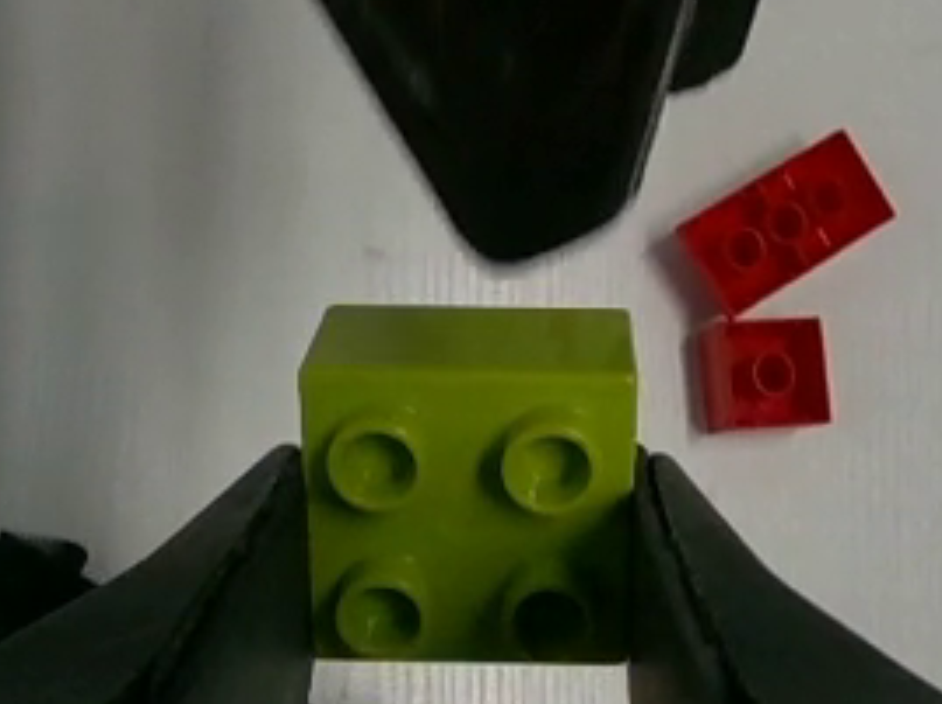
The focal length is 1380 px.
> To avoid crossing, the arm entering from the image's right edge should take which object, the lime green brick at (467, 432) or the red lego at (807, 204)?
The red lego.
> A bar sliding in from the right side of the image would reach which one last, the lime green brick at (467, 432) or the red lego at (807, 204)?
The lime green brick.
